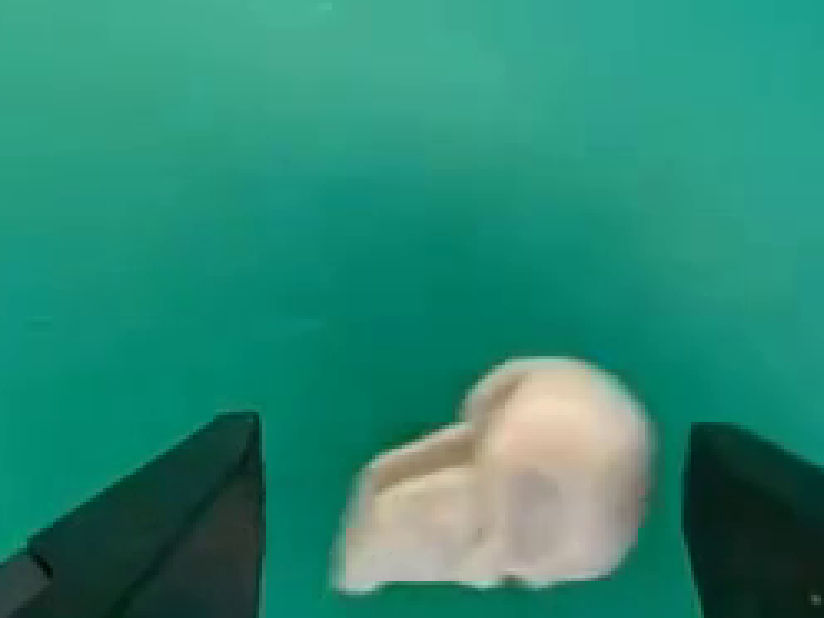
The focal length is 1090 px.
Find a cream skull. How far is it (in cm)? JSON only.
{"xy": [500, 483], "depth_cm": 10.7}
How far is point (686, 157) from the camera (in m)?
0.117
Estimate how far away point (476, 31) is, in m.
0.119
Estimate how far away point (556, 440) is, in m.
0.106
